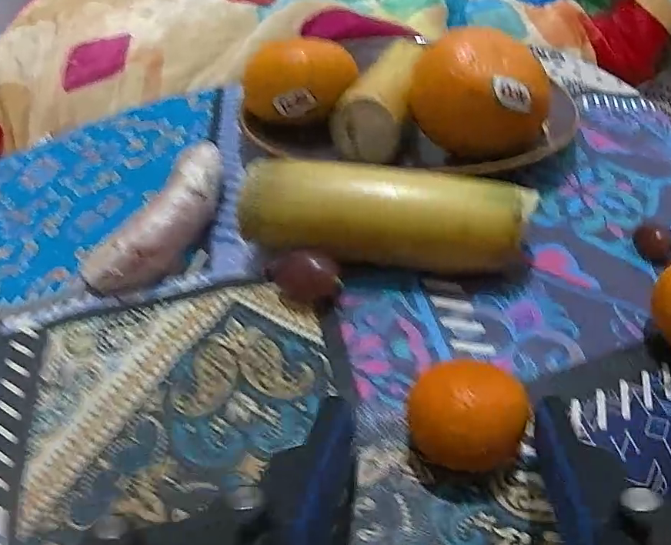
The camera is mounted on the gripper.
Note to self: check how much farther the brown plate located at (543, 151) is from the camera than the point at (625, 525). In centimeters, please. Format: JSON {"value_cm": 14.2}
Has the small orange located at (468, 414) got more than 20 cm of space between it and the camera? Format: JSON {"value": false}
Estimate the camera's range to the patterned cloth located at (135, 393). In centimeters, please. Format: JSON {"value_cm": 15.4}
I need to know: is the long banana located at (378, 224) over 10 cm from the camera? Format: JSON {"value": true}
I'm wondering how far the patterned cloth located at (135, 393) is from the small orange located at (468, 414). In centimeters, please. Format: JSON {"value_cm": 11.4}
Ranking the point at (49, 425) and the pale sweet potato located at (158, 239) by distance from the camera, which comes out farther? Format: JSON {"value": "pale sweet potato located at (158, 239)"}
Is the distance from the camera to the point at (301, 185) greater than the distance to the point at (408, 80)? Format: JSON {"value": false}
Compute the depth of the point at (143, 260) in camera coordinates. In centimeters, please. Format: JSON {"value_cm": 18.4}
